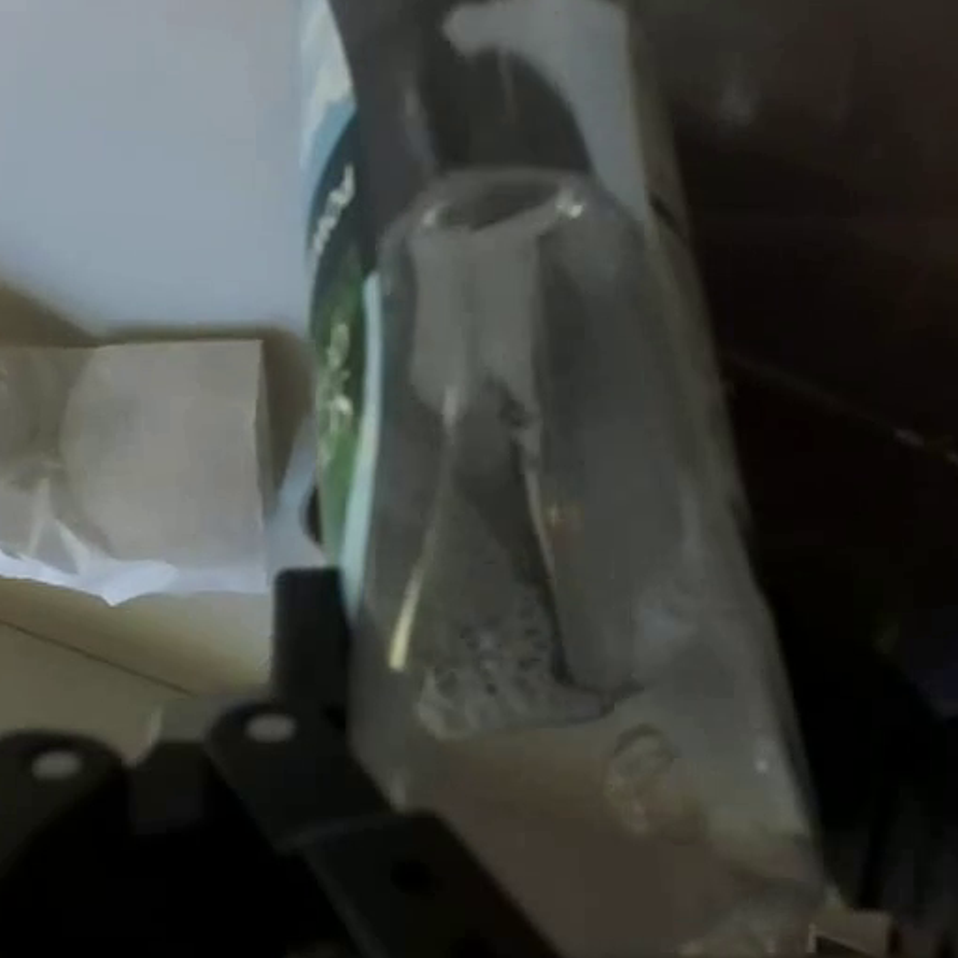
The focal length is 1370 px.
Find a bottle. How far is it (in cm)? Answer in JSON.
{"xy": [572, 706], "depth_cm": 14.2}
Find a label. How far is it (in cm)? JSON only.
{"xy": [348, 385], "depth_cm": 16.6}
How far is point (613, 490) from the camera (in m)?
0.151
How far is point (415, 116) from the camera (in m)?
0.171
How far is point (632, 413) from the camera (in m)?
0.154
